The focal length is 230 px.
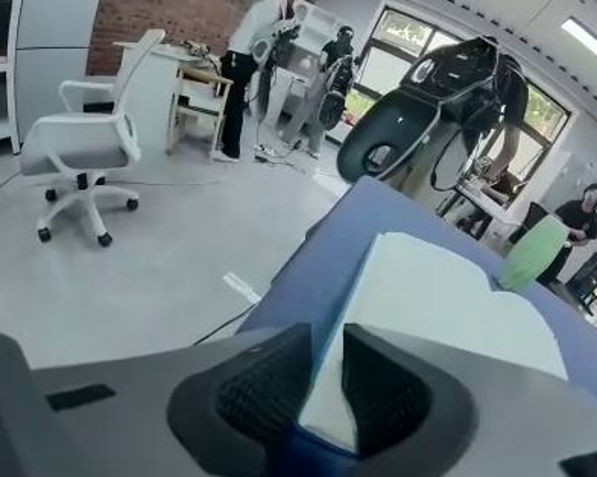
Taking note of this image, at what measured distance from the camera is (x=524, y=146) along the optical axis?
8.062ft

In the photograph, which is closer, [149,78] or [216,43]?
[149,78]

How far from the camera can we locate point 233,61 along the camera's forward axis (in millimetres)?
1406

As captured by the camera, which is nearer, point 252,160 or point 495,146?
point 252,160

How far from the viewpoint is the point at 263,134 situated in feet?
9.225

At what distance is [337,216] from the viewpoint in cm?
28.6

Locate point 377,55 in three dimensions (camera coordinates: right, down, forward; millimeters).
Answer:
(1302, -3187, 3117)

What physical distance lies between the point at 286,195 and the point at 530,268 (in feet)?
5.930

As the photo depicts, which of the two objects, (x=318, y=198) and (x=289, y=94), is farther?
(x=289, y=94)

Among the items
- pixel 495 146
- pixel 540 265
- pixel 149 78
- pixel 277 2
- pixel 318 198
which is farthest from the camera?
pixel 495 146

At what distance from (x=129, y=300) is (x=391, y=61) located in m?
4.547

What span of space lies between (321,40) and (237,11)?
135.7 centimetres

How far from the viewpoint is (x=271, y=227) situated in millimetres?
1558

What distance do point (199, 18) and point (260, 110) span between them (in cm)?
188.5

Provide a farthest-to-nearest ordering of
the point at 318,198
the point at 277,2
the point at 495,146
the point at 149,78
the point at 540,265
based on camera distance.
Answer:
the point at 495,146
the point at 318,198
the point at 149,78
the point at 277,2
the point at 540,265

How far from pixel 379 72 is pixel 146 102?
3698 millimetres

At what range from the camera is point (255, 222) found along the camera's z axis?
153.9 cm

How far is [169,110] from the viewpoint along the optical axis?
148.4 centimetres

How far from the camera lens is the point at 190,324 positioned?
92.4 cm

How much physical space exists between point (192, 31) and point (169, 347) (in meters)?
3.236

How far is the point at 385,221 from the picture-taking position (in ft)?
1.034

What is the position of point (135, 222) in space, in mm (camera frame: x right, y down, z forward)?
(-891, -68, 1154)

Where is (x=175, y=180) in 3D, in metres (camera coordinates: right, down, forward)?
(-0.871, -0.390, 1.518)
